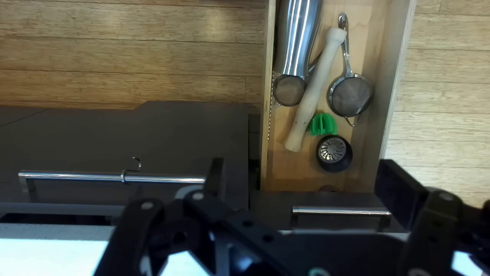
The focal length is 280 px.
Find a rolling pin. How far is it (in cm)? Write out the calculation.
Position in the image: (335, 33)
Endpoints: (291, 150), (339, 28)
Apparent size = sqrt((339 - 291)^2 + (150 - 28)^2) = 131 px
Real size ≈ 27.6 cm
Depth = focal length * real size / apparent size = 280 * 27.6 / 131 = 59.0 cm
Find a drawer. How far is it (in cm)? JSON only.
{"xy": [380, 17], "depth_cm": 58.8}
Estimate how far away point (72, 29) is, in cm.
118.9
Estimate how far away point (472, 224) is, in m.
0.110
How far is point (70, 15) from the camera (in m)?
1.171
